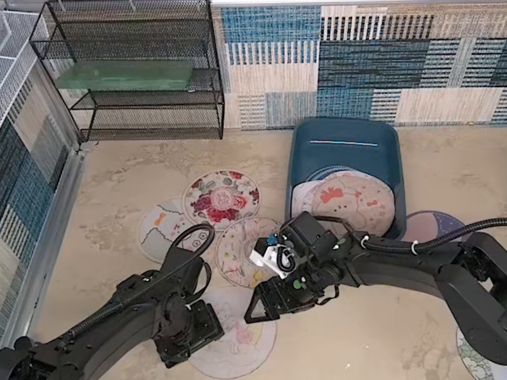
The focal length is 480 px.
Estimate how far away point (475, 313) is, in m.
0.519
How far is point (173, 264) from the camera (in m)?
0.745
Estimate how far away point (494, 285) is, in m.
0.571
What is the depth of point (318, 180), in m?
1.118
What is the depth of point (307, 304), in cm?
84.8
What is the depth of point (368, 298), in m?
0.943
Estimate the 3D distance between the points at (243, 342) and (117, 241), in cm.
36.8
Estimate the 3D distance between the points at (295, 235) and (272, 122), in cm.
51.6
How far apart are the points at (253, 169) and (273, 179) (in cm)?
6.2
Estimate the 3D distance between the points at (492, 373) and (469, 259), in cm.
15.2
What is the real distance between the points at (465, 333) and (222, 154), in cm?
77.0
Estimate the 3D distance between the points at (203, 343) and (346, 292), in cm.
30.5
